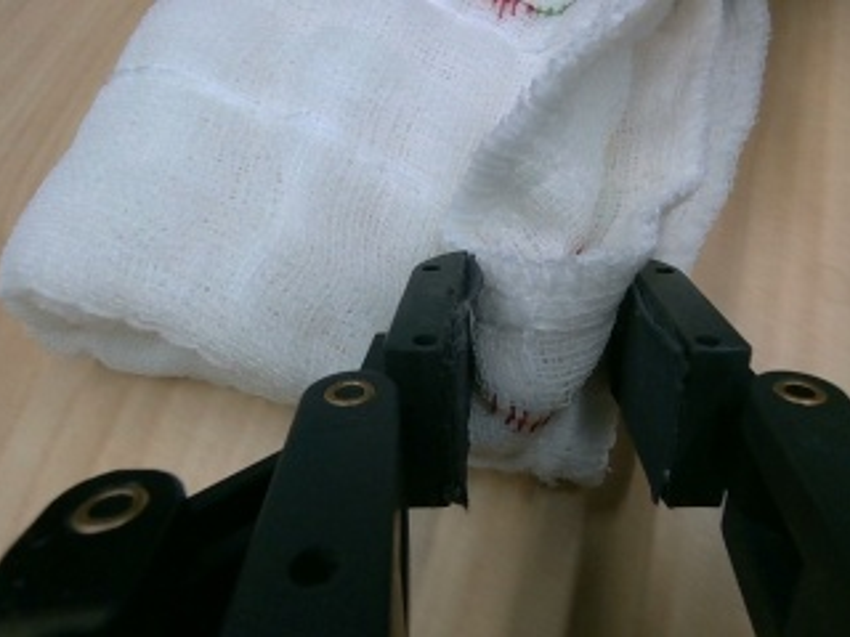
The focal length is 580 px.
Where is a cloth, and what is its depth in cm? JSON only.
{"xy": [322, 139], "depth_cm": 11.1}
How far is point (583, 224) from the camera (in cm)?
10.3
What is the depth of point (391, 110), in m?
0.117
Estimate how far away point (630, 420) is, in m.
0.089
